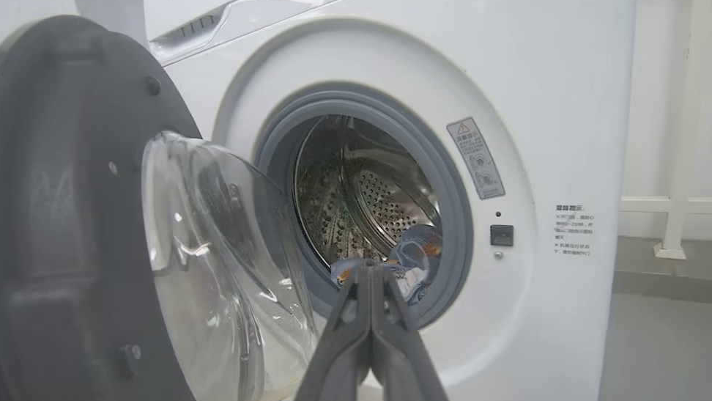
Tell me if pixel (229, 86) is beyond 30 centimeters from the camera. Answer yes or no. Yes
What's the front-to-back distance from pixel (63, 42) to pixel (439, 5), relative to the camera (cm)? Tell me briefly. by 10.2 centimeters
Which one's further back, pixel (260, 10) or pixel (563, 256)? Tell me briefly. That would be pixel (260, 10).
